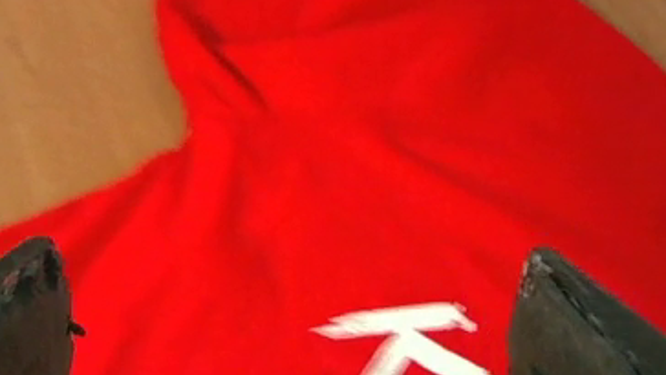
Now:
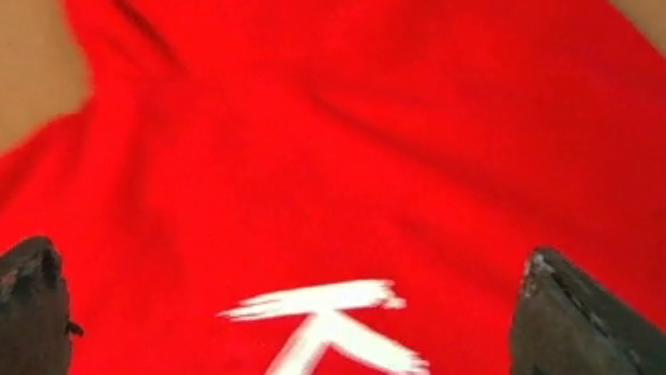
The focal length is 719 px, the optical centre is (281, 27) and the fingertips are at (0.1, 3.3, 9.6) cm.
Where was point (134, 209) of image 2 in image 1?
[233, 237]
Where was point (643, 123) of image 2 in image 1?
out of view
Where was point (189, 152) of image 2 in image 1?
[280, 187]
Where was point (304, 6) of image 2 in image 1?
[380, 59]
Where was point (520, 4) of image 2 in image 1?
[572, 61]
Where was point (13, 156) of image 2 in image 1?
[122, 187]
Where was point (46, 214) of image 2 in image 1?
[154, 239]
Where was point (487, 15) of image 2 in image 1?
[542, 70]
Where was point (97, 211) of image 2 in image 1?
[201, 237]
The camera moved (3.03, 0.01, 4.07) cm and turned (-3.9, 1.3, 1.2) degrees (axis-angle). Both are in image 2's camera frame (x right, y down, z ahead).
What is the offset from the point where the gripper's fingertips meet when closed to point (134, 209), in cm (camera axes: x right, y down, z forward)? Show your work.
Same point in image 1: (233, 237)
Lens distortion: small
Corrected for the turn = (233, 237) rotated by (3.9, -1.3, -1.2) degrees = (221, 186)
Disparity in x = 221 - 134 = 87 px
Pixels from centre = 221 - 281 = -60 px
Depth = (focal length × move right - pixels from centre × move ahead) / disparity = (719 × 3.03 - (-60) × 4.07) / 87 = (2178.57 - (-244.2)) / 87 = 2422.77 / 87 = 27.8 cm
Right of the camera = (x - centre x) × depth / focal length = (134 - 281) × 27.8 / 719 = -5.7 cm
Down from the camera = (y - centre y) × depth / focal length = (209 - 27) × 27.8 / 719 = 7.0 cm
From the fingertips = (right, down, depth) - fingertips = (-5.7, 7.0, 27.8) - (0.1, 3.3, 9.6) = (-5.8, 3.7, 18.2) cm
Between the fingers? no
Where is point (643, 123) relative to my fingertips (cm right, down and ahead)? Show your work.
Same point in image 1: out of view, so can't triangulate
Depth ≈ 28.0 cm
Right of the camera = (x - centre x) × depth / focal length = (643 - 281) × 28.0 / 719 = 14.1 cm
Down from the camera = (y - centre y) × depth / focal length = (123 - 27) × 28.0 / 719 = 3.7 cm
From the fingertips = (right, down, depth) - fingertips = (14.1, 3.7, 28.0) - (0.1, 3.3, 9.6) = (14.0, 0.4, 18.4) cm
Between the fingers? no
